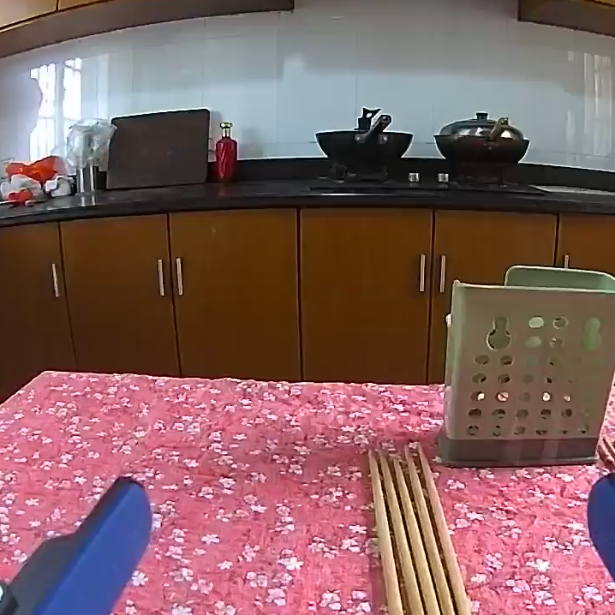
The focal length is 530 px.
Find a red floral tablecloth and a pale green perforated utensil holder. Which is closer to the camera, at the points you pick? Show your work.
Red floral tablecloth: at (170, 429), depth ≈ 43.4 cm
Pale green perforated utensil holder: at (534, 369), depth ≈ 36.6 cm
Depths: 36.6 < 43.4
Closer to the camera: pale green perforated utensil holder
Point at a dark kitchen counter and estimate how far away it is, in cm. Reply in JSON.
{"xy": [461, 198], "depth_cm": 144.2}
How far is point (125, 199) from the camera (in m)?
1.517
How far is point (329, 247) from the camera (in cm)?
146.7
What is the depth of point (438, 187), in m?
1.558
